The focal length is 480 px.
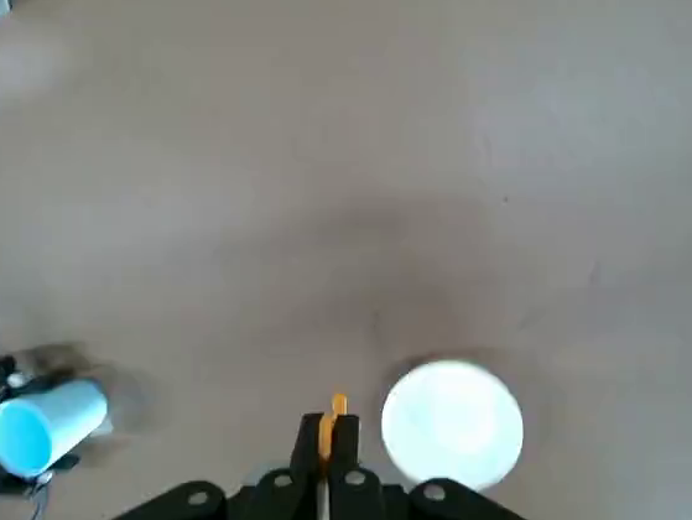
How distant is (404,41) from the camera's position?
0.403m

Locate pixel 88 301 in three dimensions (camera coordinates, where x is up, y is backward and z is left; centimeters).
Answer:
(-4.5, -52.1, 27.7)

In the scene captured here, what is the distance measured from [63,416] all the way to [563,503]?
493 millimetres

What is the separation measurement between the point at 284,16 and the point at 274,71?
0.151 ft

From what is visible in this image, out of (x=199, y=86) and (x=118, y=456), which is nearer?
(x=199, y=86)

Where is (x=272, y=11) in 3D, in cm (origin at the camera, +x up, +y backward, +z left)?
(21.8, -42.3, 6.4)

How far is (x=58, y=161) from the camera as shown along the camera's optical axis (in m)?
0.498

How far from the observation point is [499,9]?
15.07 inches

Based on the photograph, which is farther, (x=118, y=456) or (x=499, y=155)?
(x=118, y=456)

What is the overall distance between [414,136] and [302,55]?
12.2 centimetres

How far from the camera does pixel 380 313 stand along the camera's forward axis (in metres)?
0.450

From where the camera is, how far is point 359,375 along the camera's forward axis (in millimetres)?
465

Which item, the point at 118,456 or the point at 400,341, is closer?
the point at 400,341

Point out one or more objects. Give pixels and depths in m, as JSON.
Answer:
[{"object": "orange brush", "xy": [331, 417], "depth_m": 0.147}, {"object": "plate", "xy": [451, 422], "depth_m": 0.440}]

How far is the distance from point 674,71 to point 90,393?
24.66 inches

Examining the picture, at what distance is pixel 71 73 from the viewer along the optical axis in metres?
0.478

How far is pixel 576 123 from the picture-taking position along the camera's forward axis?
38.4 centimetres

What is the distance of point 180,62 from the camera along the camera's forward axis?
0.451 metres
